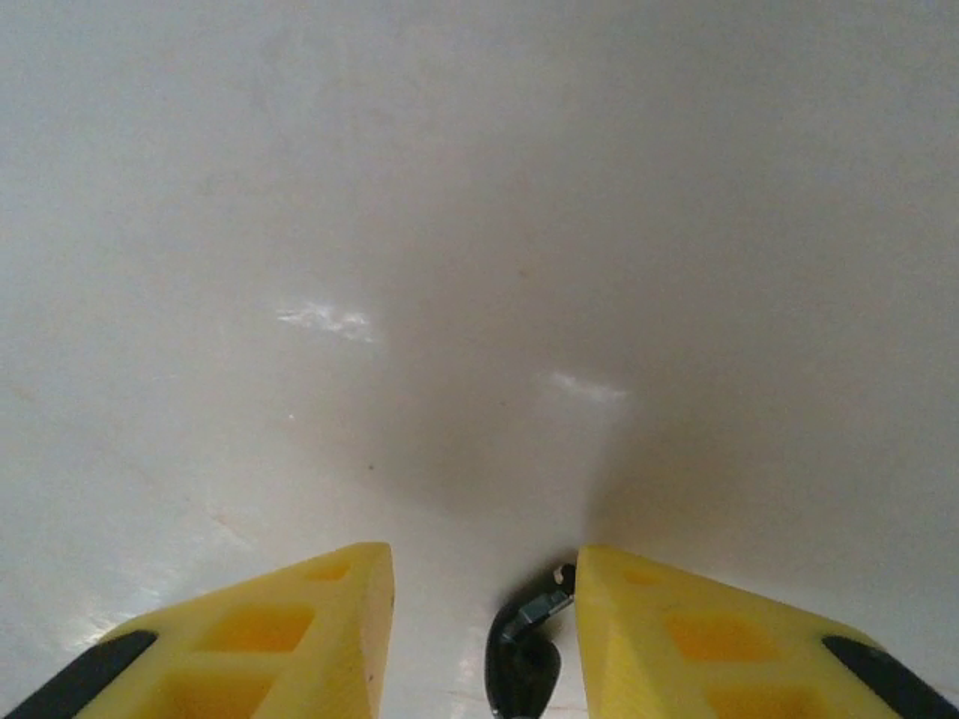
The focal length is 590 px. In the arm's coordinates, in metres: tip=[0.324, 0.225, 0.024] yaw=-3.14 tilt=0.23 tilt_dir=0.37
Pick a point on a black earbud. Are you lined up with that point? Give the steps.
Black earbud: pixel (525, 662)
Going straight down, the gripper lands at: (493, 537)
Offset right in the image ≈ 0.008 m
Offset up in the image ≈ -0.022 m
Image right, in the arm's axes = (cos(yaw), sin(yaw)) = (cos(-3.14), sin(-3.14)) = (-1.000, -0.002)
Image up, in the arm's axes = (-sin(yaw), cos(yaw)) = (0.002, -1.000)
Move = offset right * image right + offset up * image up = 0.008 * (-1.000, -0.002) + (-0.022) * (0.002, -1.000) = (-0.008, 0.022) m
New position = tip + move = (0.324, 0.225) + (-0.008, 0.022) = (0.316, 0.247) m
Length of the move = sqrt((-0.008)^2 + 0.022^2) = 0.023 m
Lined up (within 0.02 m)? 0.023 >= 0.02, so no
